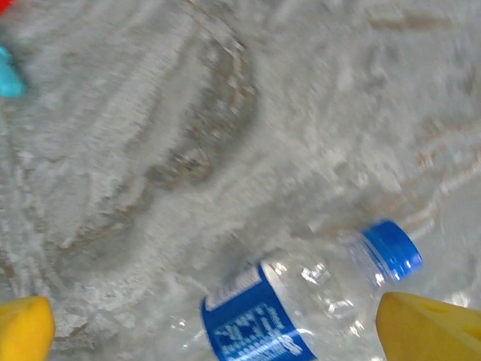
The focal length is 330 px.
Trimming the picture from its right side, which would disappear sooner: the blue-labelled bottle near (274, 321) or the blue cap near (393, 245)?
The blue cap
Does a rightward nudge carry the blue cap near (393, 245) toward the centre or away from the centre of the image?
Away from the centre
